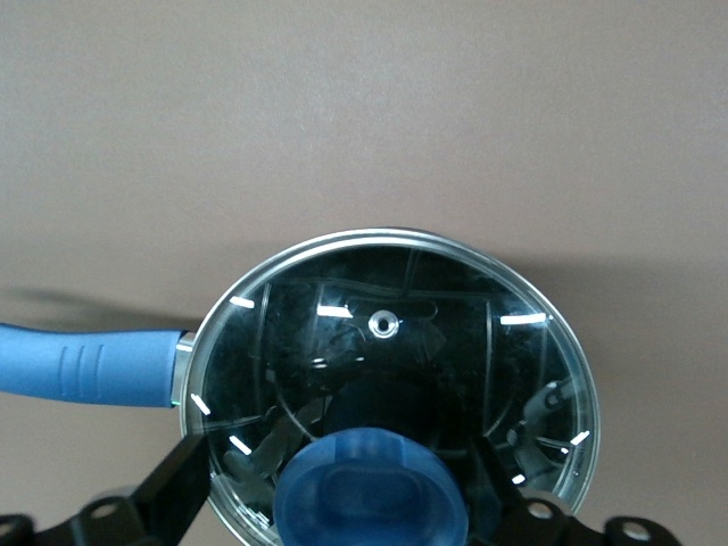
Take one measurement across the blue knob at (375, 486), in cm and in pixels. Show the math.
Physical size ≈ 5.6 cm
Opposite edges: (276, 486), (457, 486)
Size in the image = 457 - 276 = 181 px
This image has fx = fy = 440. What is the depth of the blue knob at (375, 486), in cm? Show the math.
Distance = focal length * physical size / size in the image = 440 * 5.6 / 181 = 13.6 cm
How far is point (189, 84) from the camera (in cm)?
24.3
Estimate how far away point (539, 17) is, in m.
0.219
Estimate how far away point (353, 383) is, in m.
0.174
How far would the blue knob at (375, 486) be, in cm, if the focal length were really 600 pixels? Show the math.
Distance = focal length * physical size / size in the image = 600 * 5.6 / 181 = 18.6 cm
